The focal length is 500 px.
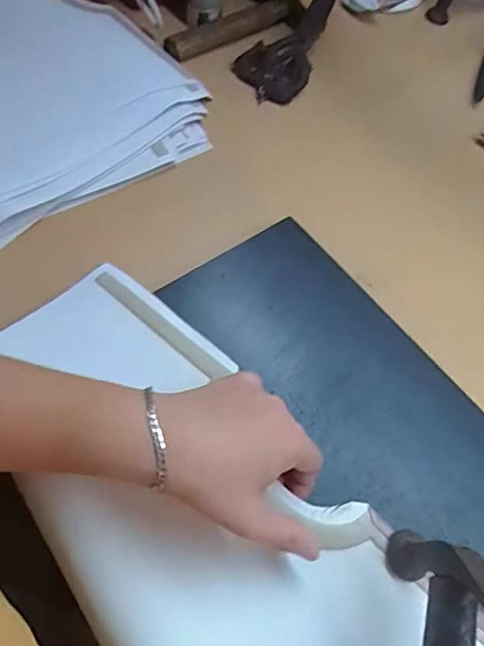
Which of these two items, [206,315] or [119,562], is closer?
[119,562]

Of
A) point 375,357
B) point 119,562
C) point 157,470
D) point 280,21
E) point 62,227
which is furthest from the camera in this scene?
point 280,21

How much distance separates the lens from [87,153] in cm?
46.0

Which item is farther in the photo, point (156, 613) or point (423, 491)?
point (423, 491)

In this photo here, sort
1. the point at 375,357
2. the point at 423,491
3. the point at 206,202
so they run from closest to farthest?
1. the point at 423,491
2. the point at 375,357
3. the point at 206,202

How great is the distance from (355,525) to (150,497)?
0.141m

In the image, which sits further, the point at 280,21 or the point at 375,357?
the point at 280,21

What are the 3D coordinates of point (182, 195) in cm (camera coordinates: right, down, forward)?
(-6.4, -13.8, 53.4)

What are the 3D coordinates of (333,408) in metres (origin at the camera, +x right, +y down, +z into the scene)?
(0.070, 0.065, 0.396)

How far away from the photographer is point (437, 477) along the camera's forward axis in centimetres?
38.5

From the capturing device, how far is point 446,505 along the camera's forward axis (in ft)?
1.234

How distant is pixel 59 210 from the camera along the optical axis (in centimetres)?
45.1

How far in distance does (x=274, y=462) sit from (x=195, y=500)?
0.163 feet

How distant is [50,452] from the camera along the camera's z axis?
0.276 meters

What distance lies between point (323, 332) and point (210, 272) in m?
0.108

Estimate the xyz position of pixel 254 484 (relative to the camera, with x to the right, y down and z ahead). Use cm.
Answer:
(0.7, 9.2, 29.4)

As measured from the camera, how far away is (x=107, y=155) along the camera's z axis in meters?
0.470

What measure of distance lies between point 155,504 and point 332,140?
44.7 cm

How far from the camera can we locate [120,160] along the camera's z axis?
47.7cm

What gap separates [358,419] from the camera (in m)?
0.396

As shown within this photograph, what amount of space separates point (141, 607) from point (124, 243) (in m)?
0.338

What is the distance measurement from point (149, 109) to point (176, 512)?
0.377 meters

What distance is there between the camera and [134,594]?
0.320 m
